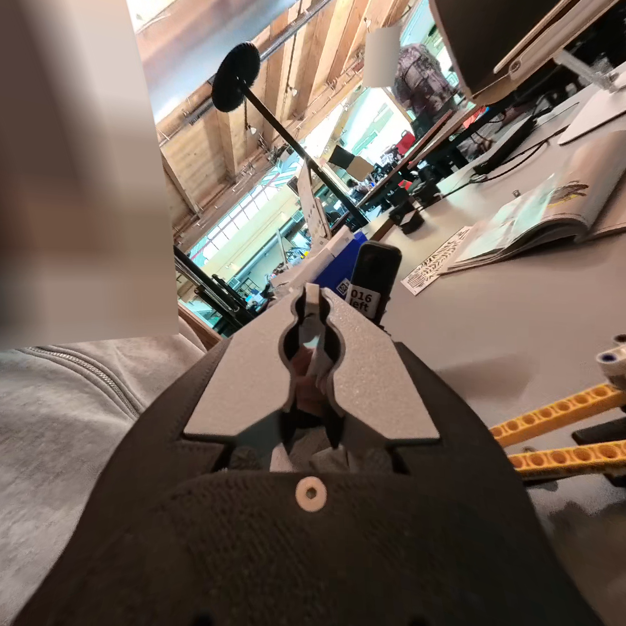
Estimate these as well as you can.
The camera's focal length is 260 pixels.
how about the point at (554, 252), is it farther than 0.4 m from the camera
No.
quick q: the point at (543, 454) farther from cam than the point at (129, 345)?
No.
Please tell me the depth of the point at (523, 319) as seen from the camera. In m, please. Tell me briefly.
Somewhere near 0.229 m.
